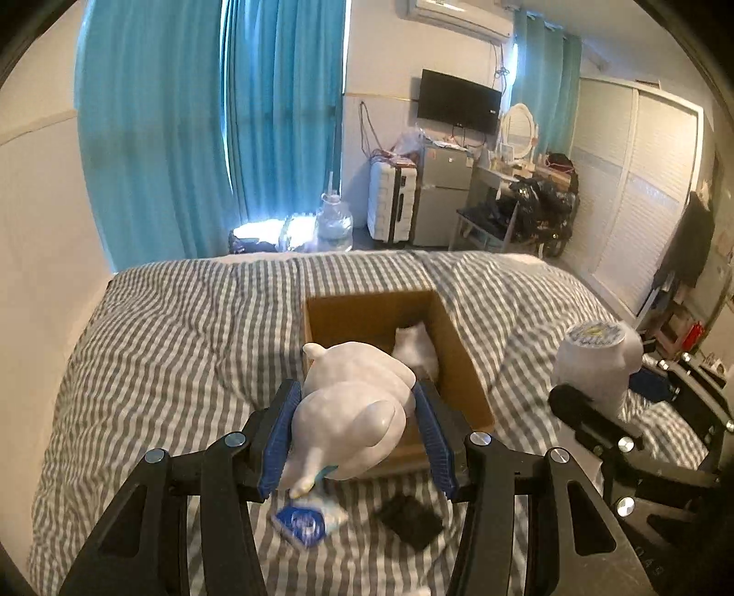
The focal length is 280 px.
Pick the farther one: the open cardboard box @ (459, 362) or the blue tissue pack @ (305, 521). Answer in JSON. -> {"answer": "open cardboard box"}
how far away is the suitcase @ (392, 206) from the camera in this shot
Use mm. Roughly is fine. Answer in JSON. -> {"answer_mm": 1881}
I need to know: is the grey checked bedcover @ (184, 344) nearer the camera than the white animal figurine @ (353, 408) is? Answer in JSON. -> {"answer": false}
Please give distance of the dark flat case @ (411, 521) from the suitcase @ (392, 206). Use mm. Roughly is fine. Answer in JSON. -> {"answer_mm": 1920}
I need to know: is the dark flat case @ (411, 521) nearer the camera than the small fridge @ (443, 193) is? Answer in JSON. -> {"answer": true}
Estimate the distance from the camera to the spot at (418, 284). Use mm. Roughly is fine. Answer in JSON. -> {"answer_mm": 544}
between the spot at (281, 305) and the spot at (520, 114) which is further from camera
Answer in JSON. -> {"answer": "spot at (520, 114)"}
